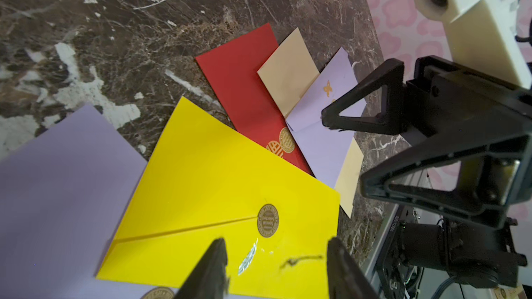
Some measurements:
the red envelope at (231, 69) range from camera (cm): 21.4
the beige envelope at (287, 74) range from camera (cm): 27.1
